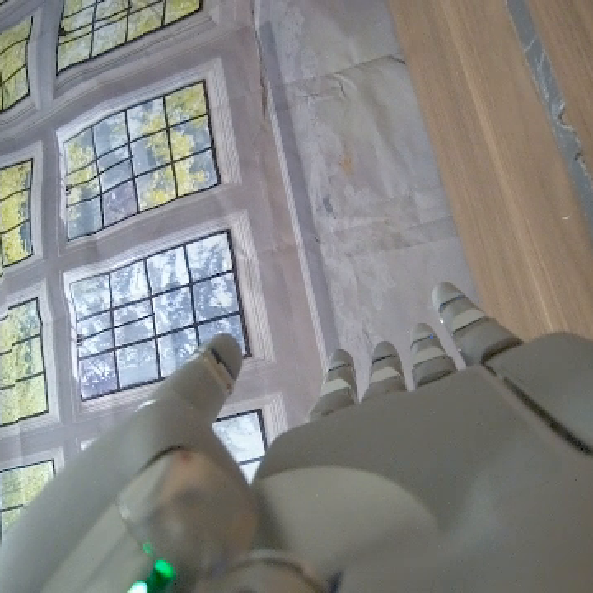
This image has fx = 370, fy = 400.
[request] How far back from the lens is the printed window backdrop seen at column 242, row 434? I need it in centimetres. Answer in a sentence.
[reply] The printed window backdrop seen at column 242, row 434 is at a depth of 47.0 cm.
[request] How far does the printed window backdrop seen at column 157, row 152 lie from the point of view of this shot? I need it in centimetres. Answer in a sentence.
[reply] Judging by eye, the printed window backdrop seen at column 157, row 152 is 55.2 cm from the camera.
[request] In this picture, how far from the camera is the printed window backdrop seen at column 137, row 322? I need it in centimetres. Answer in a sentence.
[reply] Measured from the camera, the printed window backdrop seen at column 137, row 322 is 52.1 cm away.
